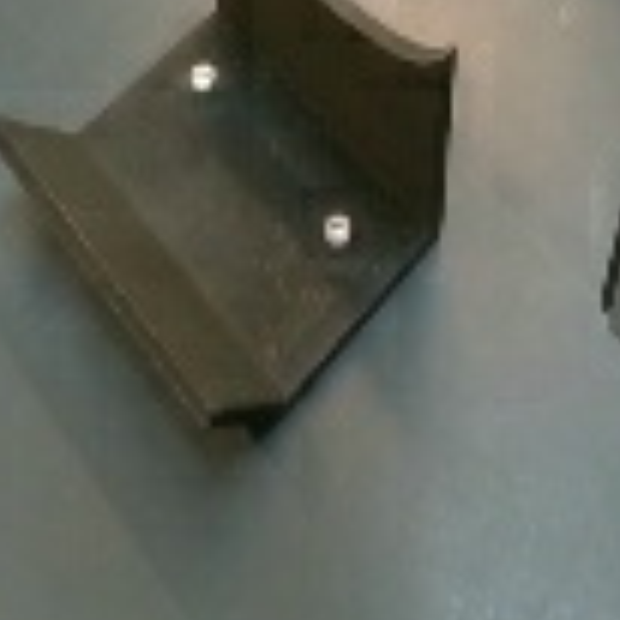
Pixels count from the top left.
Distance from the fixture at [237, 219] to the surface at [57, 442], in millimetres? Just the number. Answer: 84
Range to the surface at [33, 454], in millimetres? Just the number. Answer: 318
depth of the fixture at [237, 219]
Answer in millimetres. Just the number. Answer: 341
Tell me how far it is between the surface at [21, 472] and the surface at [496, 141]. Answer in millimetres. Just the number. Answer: 192
